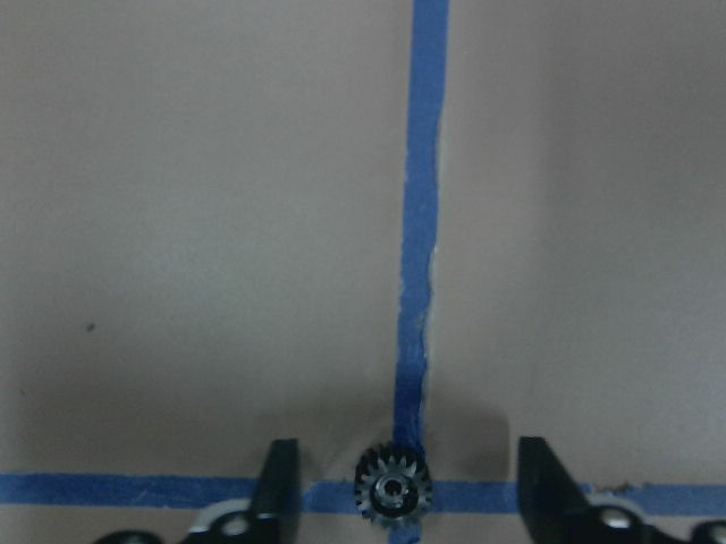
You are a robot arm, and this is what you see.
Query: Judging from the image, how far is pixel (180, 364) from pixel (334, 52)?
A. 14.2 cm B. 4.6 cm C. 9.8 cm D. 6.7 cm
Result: C.
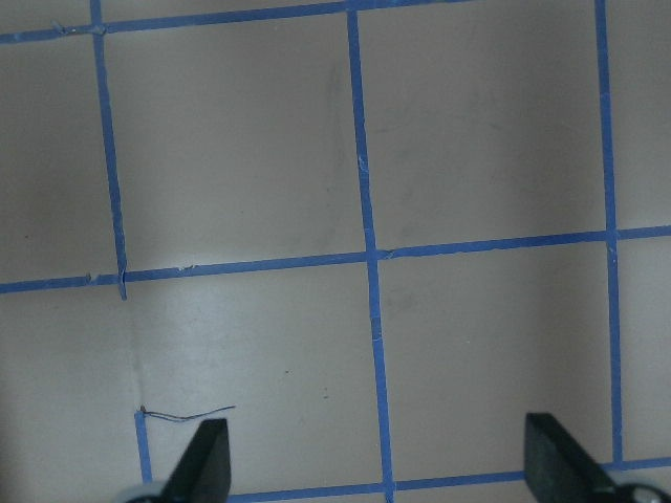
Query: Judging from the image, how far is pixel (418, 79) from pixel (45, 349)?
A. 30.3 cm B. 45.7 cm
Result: B.
